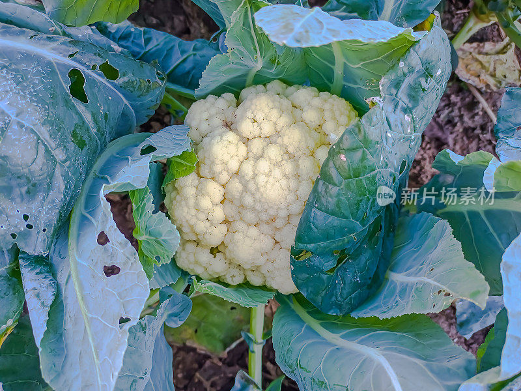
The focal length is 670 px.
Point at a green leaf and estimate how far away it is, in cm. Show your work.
Position in the image: (359, 182)
Opposite edges: (316, 305), (436, 27)
Size in pixels = √((436 - 316)² + (305 - 27)²) = 303 px
Actual size ≈ 21.0 cm
Distance from the camera = focal length × actual size / size in pixels = 670 × 21.0 / 303 = 46.4 cm
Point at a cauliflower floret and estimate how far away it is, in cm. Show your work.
Position in the image: (253, 180)
Opposite edges: (208, 278), (294, 86)
Size in pixels = √((294 - 208)² + (278 - 86)²) = 210 px
Actual size ≈ 16.6 cm
Distance from the camera = focal length × actual size / size in pixels = 670 × 16.6 / 210 = 53.0 cm
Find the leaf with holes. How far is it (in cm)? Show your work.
Position in the image: (424, 272)
Opposite edges: (353, 316), (460, 247)
Size in pixels = √((460 - 353)² + (316 - 247)²) = 127 px
Actual size ≈ 9.1 cm
Distance from the camera = focal length × actual size / size in pixels = 670 × 9.1 / 127 = 48.0 cm
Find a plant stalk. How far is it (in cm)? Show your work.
Position in the image: (258, 345)
Opposite edges: (256, 382), (258, 305)
Size in pixels = √((258 - 256)² + (382 - 305)²) = 77 px
Actual size ≈ 7.2 cm
Distance from the camera = focal length × actual size / size in pixels = 670 × 7.2 / 77 = 62.6 cm
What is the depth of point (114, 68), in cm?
51.5
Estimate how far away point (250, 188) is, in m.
0.516
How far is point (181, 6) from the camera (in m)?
0.660
